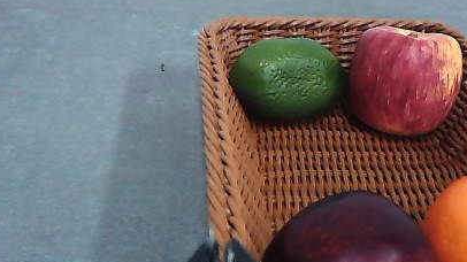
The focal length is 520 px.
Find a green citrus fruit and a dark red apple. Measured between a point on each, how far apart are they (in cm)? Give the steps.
Green citrus fruit: at (285, 79), depth ~ 34.5 cm
Dark red apple: at (352, 261), depth ~ 19.2 cm
Offset in the image plane ~ 8.2 cm
Depth offset = 34.5 - 19.2 = 15.3 cm
Total distance = sqrt(offset in the image plane**2 + depth offset**2) = sqrt(8.2**2 + 15.3**2) = 17.4 cm
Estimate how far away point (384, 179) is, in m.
0.329
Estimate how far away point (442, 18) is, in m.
0.605
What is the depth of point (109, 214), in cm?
30.8
